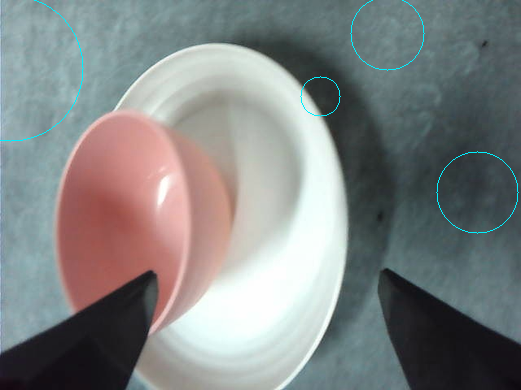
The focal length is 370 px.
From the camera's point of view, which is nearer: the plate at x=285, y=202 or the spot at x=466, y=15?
spot at x=466, y=15
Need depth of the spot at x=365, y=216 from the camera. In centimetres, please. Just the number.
17.8
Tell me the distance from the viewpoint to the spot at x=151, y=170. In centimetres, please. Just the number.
24.9
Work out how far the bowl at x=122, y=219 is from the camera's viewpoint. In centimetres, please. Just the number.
25.5
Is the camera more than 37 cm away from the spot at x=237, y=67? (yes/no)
No
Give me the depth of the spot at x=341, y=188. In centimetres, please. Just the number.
16.2
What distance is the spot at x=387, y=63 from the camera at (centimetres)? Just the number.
17.4
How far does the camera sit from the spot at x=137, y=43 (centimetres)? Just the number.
28.1
